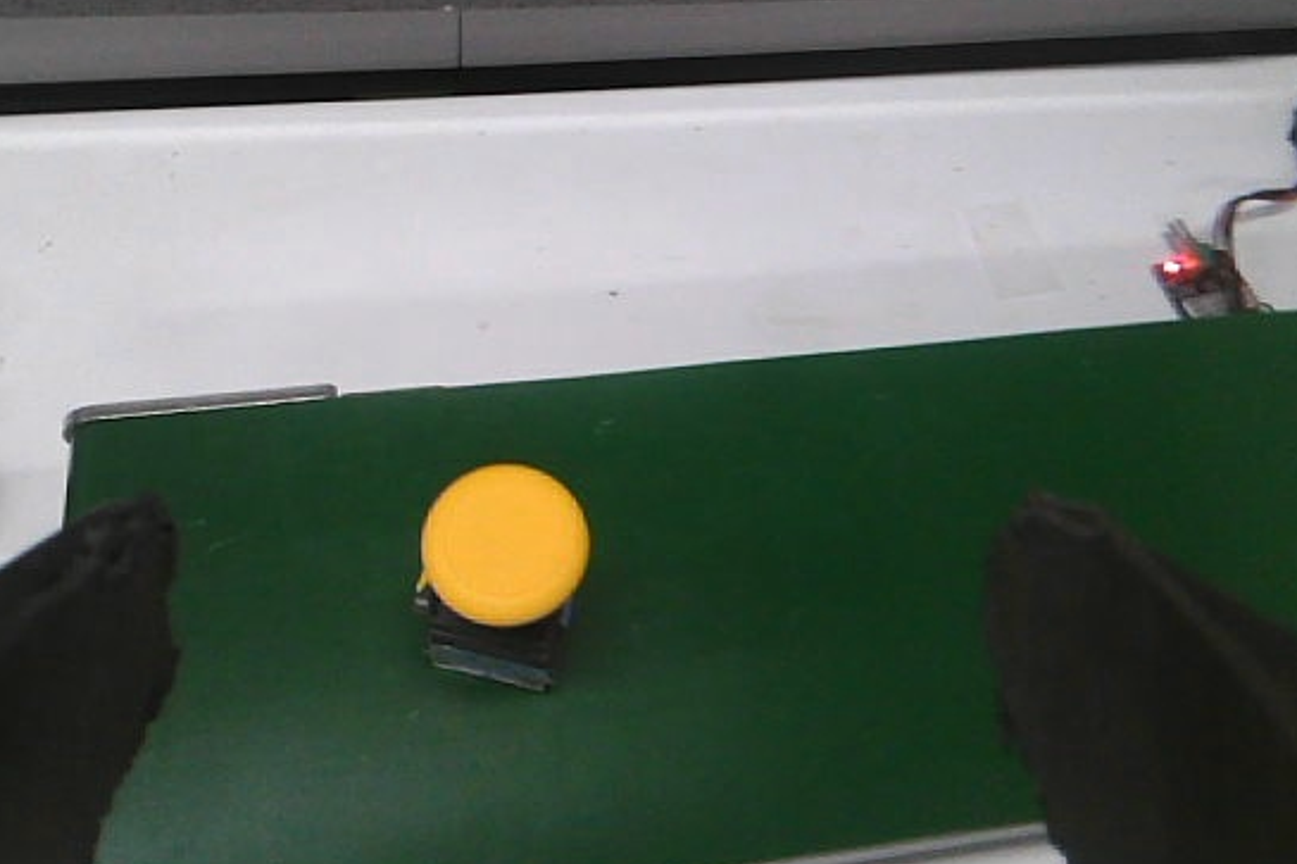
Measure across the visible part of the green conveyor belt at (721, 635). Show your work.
True span ≈ 14.2 cm
Endpoints: (698, 367), (742, 863)
Span in pixels = √((742 - 698)² + (863 - 367)²) = 498 px
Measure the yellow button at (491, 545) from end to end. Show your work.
True span ≈ 4.0 cm
Endpoints: (422, 545), (589, 545)
Span in pixels = 589 - 422 = 167 px
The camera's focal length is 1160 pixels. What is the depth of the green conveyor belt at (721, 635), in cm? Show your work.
Depth = focal length × true span / span in pixels = 1160 × 14.2 / 498 = 33.1 cm
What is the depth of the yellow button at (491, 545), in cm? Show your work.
Depth = focal length × true span / span in pixels = 1160 × 4.0 / 167 = 27.8 cm
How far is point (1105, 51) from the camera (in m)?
0.56
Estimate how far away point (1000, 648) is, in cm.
10.7
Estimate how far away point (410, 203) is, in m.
0.48
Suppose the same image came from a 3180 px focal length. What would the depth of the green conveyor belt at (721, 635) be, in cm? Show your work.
Depth = focal length × true span / span in pixels = 3180 × 14.2 / 498 = 90.7 cm
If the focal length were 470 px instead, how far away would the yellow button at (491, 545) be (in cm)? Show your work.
Depth = focal length × true span / span in pixels = 470 × 4.0 / 167 = 11.3 cm
